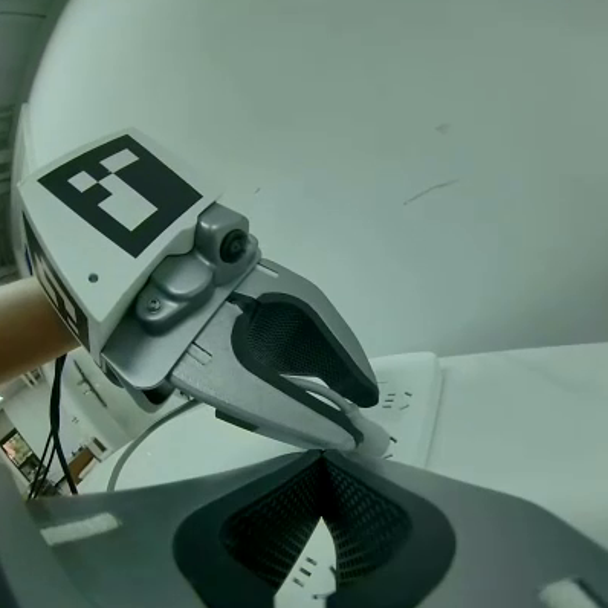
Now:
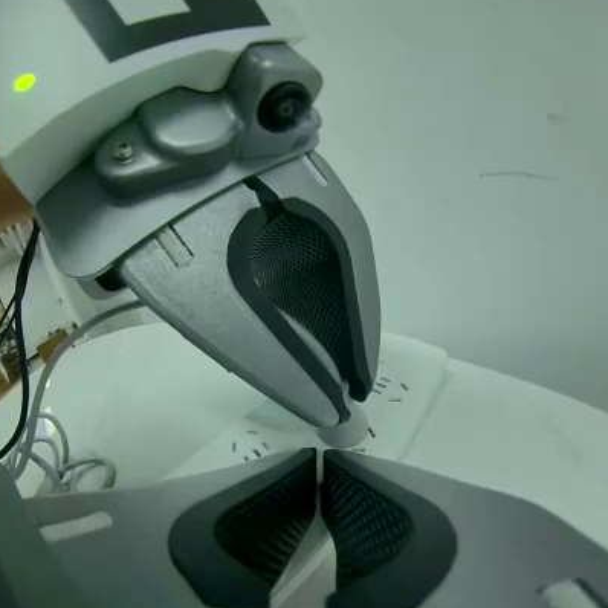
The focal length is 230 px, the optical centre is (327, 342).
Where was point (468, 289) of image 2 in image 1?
[431, 292]
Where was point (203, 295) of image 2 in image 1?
[227, 378]
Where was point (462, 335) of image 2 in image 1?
[444, 332]
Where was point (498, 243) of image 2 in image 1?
[438, 245]
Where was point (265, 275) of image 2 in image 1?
[263, 352]
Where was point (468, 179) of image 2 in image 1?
[392, 206]
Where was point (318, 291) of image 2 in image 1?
[304, 346]
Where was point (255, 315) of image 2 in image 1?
[264, 380]
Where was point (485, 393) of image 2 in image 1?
[481, 372]
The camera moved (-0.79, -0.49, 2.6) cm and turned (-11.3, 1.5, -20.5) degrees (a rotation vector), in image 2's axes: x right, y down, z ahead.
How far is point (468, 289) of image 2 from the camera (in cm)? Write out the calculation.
In image 1: (431, 292)
Lens distortion: too large to triangulate
Estimated depth ~ 18.4 cm
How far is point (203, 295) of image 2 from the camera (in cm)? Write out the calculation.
In image 1: (227, 378)
Lens distortion: too large to triangulate
Estimated depth ~ 7.8 cm
